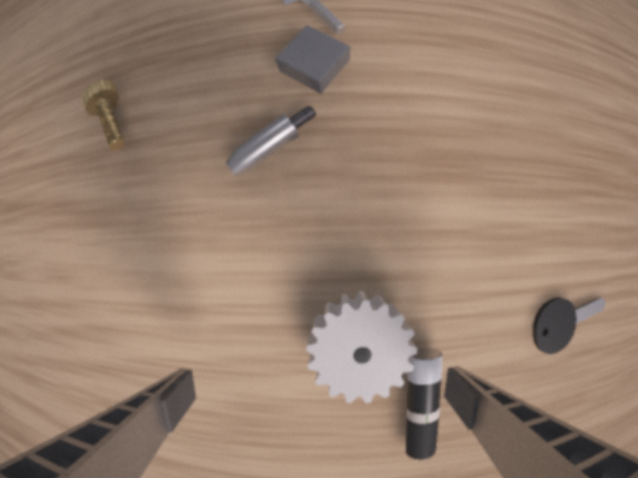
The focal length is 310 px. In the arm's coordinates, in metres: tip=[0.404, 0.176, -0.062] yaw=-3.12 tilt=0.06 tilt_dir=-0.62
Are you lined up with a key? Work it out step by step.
Key: pixel (560, 322)
Spot straight below the gripper: (320, 383)
Offset right in the picture ≈ 0.114 m
Offset up in the picture ≈ 0.013 m
Picture right, in the arm's axes = (cos(yaw), sin(yaw)) = (cos(-3.12), sin(-3.12)) = (-1.000, -0.022)
Picture up, in the arm's axes = (-sin(yaw), cos(yaw)) = (0.022, -1.000)
Move = offset right * picture right + offset up * picture up = 0.114 * (-1.000, -0.022) + 0.013 * (0.022, -1.000) = (-0.114, -0.016) m
New position = tip + move = (0.404, 0.176) + (-0.114, -0.016) = (0.290, 0.160) m
Length of the move = sqrt((-0.114)^2 + (-0.016)^2) = 0.115 m
Lined up (within 0.02 m)? 0.115 >= 0.02, so no
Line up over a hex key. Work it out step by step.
Hex key: pixel (314, 6)
Spot straight below the gripper: (320, 383)
Offset right in the picture ≈ -0.001 m
Offset up in the picture ≈ 0.163 m
Picture right, in the arm's axes = (cos(yaw), sin(yaw)) = (cos(-3.12), sin(-3.12)) = (-1.000, -0.022)
Picture up, in the arm's axes = (-sin(yaw), cos(yaw)) = (0.022, -1.000)
Move = offset right * picture right + offset up * picture up = -0.001 * (-1.000, -0.022) + 0.163 * (0.022, -1.000) = (0.005, -0.163) m
New position = tip + move = (0.404, 0.176) + (0.005, -0.163) = (0.409, 0.013) m
Length of the move = sqrt(0.005^2 + (-0.163)^2) = 0.163 m
Lined up before moving (within 0.02 m)? 0.163 >= 0.02, so no
